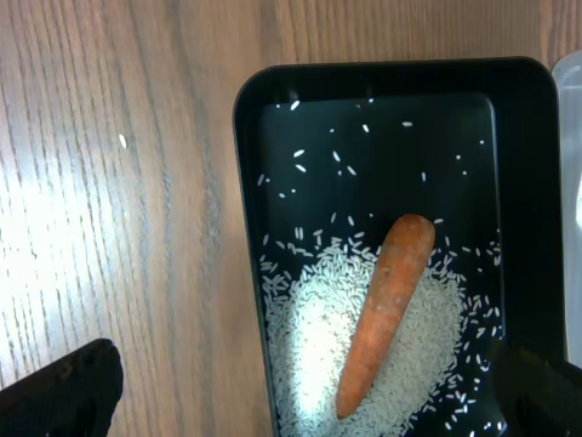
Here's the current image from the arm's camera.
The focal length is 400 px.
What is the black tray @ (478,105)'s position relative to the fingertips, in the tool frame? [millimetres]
116 mm right / 26 mm up / 192 mm forward.

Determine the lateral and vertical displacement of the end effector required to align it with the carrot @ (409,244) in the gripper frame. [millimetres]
61 mm right / 38 mm down.

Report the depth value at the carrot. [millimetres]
222 mm.

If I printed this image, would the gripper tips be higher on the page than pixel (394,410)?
Yes.

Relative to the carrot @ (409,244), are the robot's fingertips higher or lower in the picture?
Lower.

